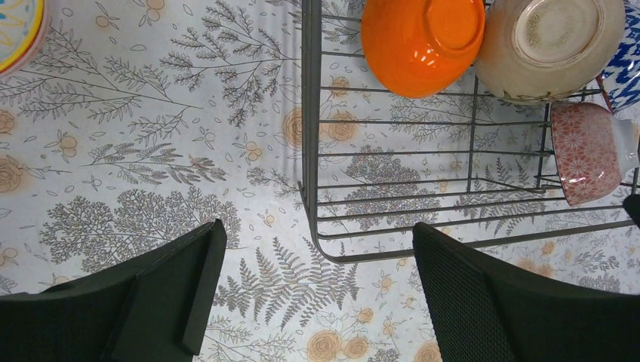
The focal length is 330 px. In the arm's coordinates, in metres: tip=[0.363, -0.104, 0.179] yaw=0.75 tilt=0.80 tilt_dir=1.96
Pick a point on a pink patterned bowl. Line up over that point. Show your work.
Pink patterned bowl: pixel (594, 137)
Spot straight below the gripper: (258, 181)
Gap right in the image ≈ 0.297 m
Gap up in the image ≈ 0.042 m
Image right, in the arm's axes = (cos(yaw), sin(yaw)) = (cos(0.75), sin(0.75)) = (0.732, 0.682)
Image up, in the arm's axes = (-sin(yaw), cos(yaw)) = (-0.682, 0.732)
Move = gap right · image right + gap up · image up = 0.297 · (0.732, 0.682) + 0.042 · (-0.682, 0.732) = (0.189, 0.233) m
Goal = tip + move = (0.363, -0.104) + (0.189, 0.233) = (0.552, 0.129) m
Distance to move = √(0.189² + 0.233²) = 0.300 m
Lined up already (within 0.02 m)? 0.300 ≥ 0.02, so no
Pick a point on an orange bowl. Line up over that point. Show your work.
Orange bowl: pixel (420, 34)
Spot straight below the gripper: (258, 181)
Gap right in the image ≈ 0.119 m
Gap up in the image ≈ 0.122 m
Image right, in the arm's axes = (cos(yaw), sin(yaw)) = (cos(0.75), sin(0.75)) = (0.732, 0.682)
Image up, in the arm's axes = (-sin(yaw), cos(yaw)) = (-0.682, 0.732)
Move = gap right · image right + gap up · image up = 0.119 · (0.732, 0.682) + 0.122 · (-0.682, 0.732) = (0.004, 0.170) m
Goal = tip + move = (0.363, -0.104) + (0.004, 0.170) = (0.367, 0.066) m
Distance to move = √(0.004² + 0.170²) = 0.170 m
Lined up already (within 0.02 m)? 0.170 ≥ 0.02, so no
